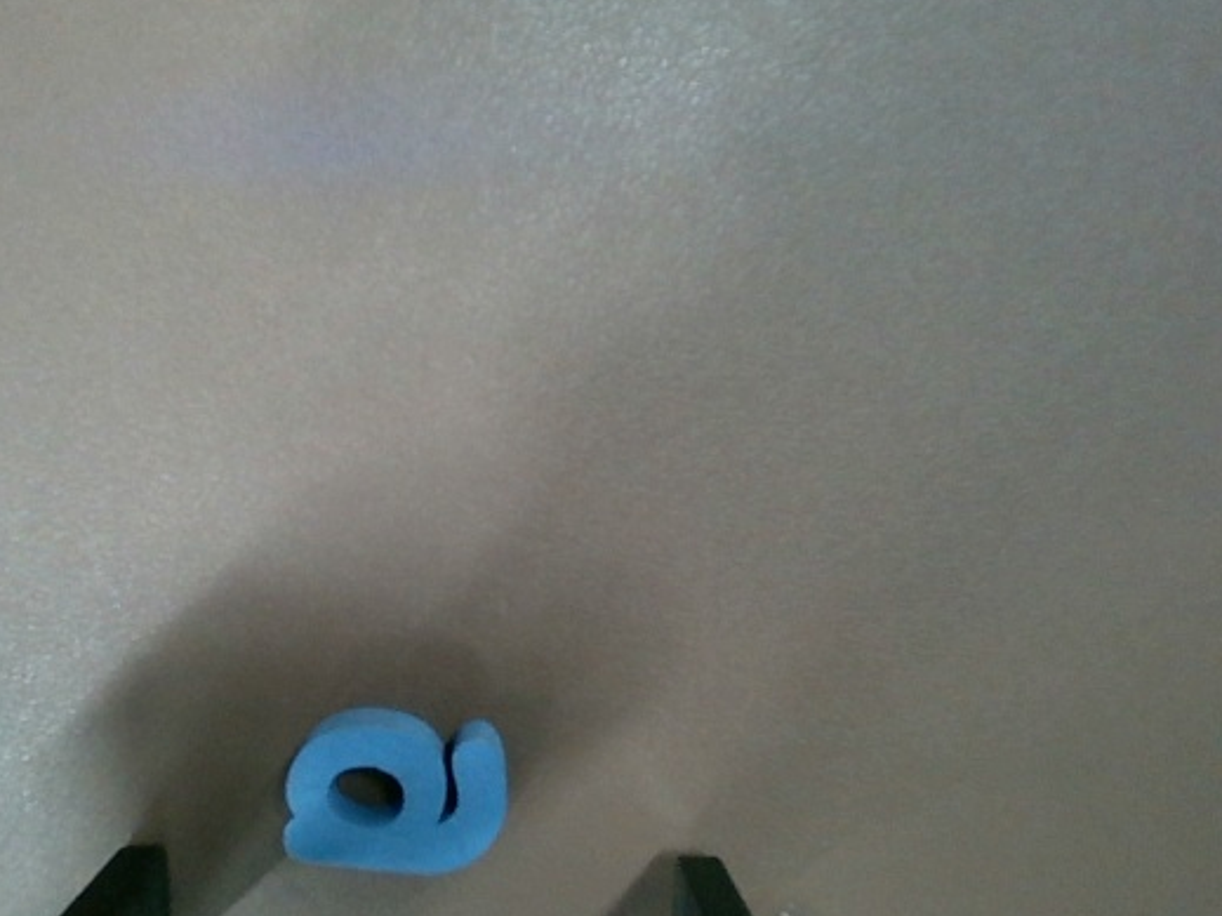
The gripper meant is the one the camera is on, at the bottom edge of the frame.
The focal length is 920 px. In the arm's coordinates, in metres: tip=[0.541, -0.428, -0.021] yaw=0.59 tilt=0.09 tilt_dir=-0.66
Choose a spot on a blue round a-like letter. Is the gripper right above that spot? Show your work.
Blue round a-like letter: pixel (394, 801)
Spot straight below the gripper: (420, 903)
Gap right in the image ≈ -0.003 m
Gap up in the image ≈ 0.027 m
Image right, in the arm's axes = (cos(yaw), sin(yaw)) = (cos(0.59), sin(0.59)) = (0.831, 0.556)
Image up, in the arm's axes = (-sin(yaw), cos(yaw)) = (-0.556, 0.831)
Move = gap right × image right + gap up × image up = -0.003 × (0.831, 0.556) + 0.027 × (-0.556, 0.831) = (-0.018, 0.021) m
Target = tip + move = (0.541, -0.428) + (-0.018, 0.021) = (0.523, -0.407) m
Length of the move = √((-0.018)² + 0.021²) = 0.028 m
Lined up (within 0.02 m)? 0.028 ≥ 0.02, so no
